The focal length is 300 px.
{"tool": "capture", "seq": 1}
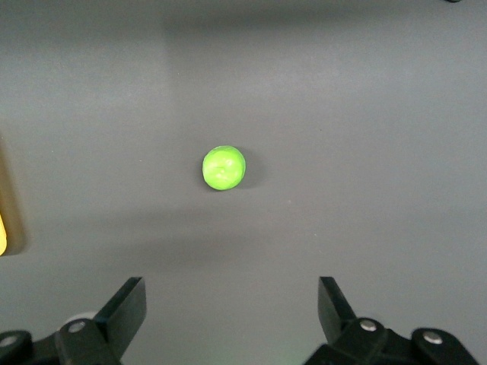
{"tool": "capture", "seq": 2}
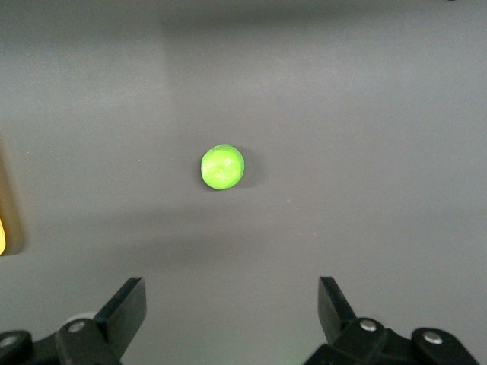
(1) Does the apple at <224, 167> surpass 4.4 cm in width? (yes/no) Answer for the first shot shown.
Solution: yes
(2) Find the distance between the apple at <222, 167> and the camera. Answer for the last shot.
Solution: 48.6 cm
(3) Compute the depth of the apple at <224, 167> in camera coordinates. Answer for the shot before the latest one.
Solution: 48.7 cm
